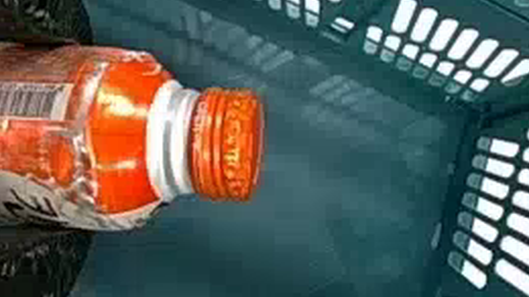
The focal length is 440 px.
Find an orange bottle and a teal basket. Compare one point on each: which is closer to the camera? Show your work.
Orange bottle: at (41, 135), depth: about 14.2 cm
Teal basket: at (485, 7), depth: about 21.8 cm
Depths: 14.2 < 21.8
Closer to the camera: orange bottle
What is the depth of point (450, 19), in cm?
23.6
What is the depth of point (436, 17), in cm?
23.9
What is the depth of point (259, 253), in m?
0.28
